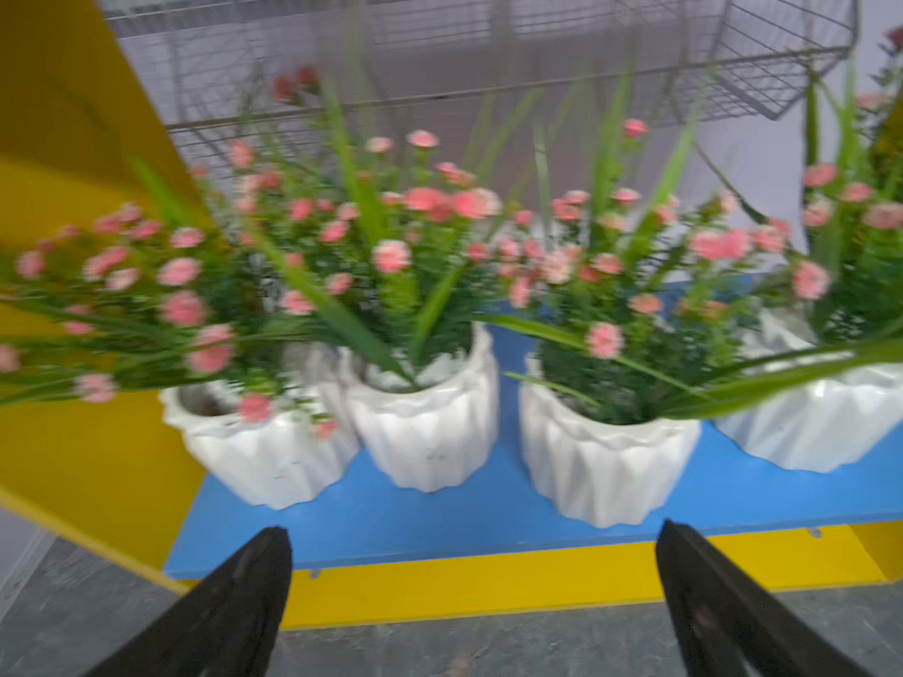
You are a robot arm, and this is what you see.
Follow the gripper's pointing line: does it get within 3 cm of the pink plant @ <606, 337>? No
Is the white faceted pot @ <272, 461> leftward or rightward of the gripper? Left
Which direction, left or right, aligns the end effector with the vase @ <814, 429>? Right
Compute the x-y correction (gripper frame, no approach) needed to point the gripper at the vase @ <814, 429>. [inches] 7.3 in to the right, 1.8 in down
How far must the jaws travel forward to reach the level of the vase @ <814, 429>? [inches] Around 3.8 in
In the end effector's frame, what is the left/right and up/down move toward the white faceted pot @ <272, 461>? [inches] 4.2 in to the left, 2.6 in down
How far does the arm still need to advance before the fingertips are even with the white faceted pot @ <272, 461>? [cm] Around 9.5 cm
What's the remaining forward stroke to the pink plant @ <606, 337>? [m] Around 0.047 m
